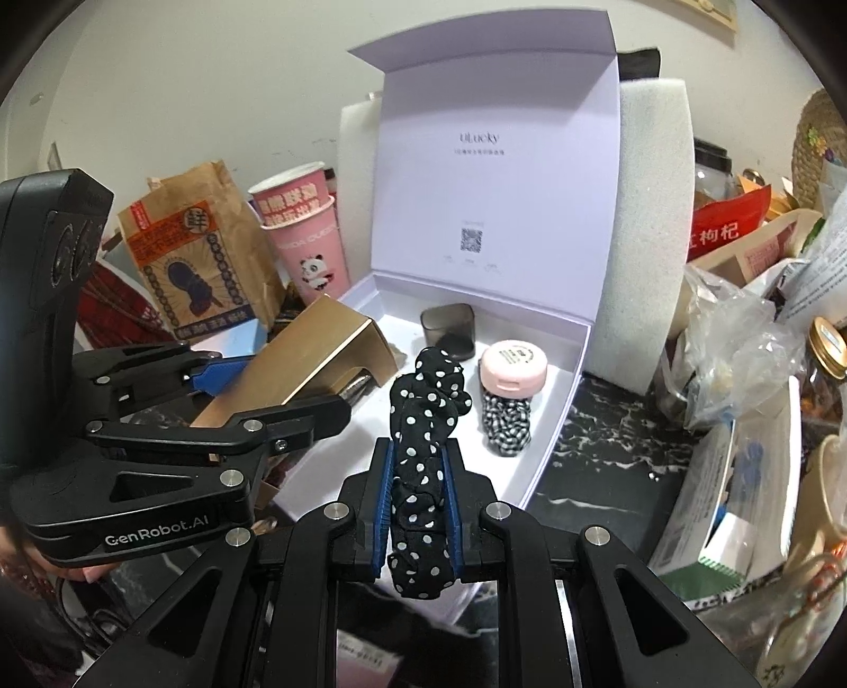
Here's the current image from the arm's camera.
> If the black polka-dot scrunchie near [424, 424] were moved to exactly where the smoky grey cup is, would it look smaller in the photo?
Yes.
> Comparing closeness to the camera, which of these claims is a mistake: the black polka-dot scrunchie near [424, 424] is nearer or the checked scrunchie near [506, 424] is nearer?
The checked scrunchie is nearer.
